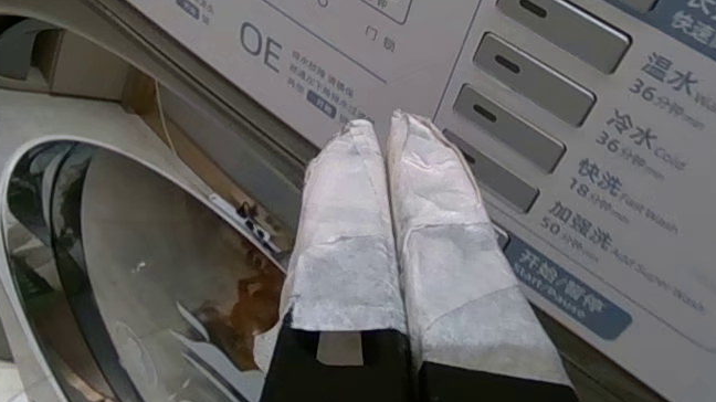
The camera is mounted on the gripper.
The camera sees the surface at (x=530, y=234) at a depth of 7.2 inches.
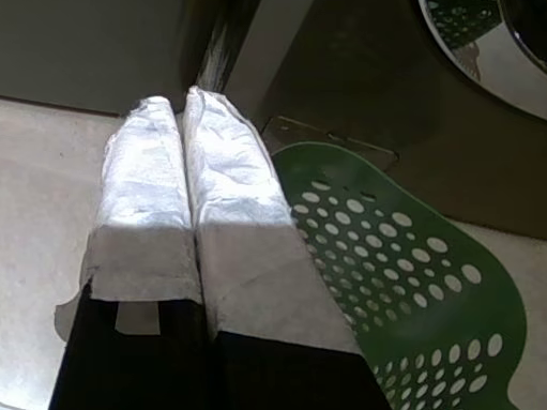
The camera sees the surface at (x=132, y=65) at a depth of 32.4 inches.
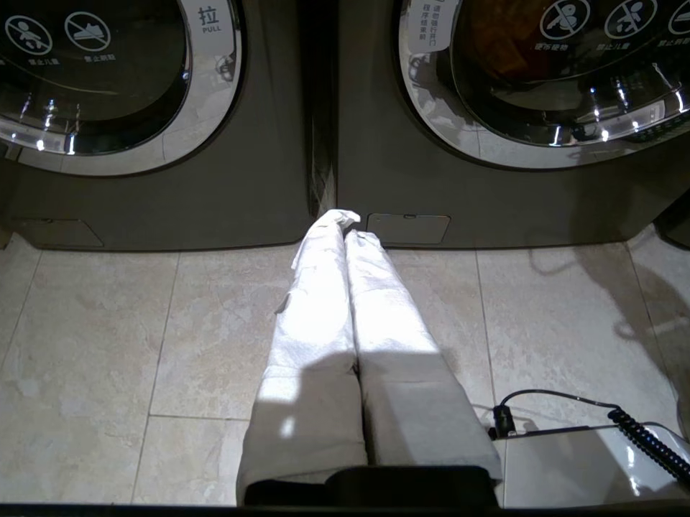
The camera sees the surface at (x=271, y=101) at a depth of 27.7 inches.
